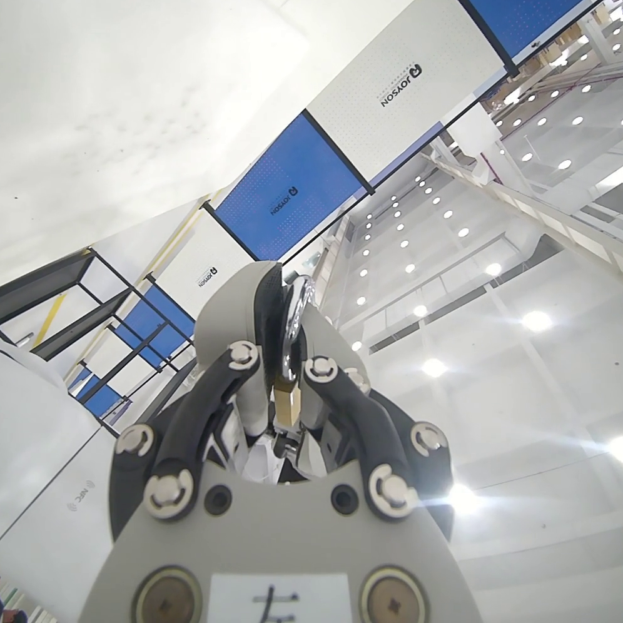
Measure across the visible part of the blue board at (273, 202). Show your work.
Physical span: about 148.6 cm
Endpoints: (236, 235), (334, 151)
Span in the image = sqrt((334 - 236)^2 + (235 - 151)^2) = 129 px
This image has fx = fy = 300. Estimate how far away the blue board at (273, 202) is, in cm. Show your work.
Depth = focal length * physical span / span in the image = 300 * 148.6 / 129 = 345.6 cm
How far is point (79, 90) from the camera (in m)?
0.138
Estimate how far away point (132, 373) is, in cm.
588.8
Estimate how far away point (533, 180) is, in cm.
952.9
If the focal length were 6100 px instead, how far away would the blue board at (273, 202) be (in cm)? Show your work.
Depth = focal length * physical span / span in the image = 6100 * 148.6 / 129 = 7026.8 cm
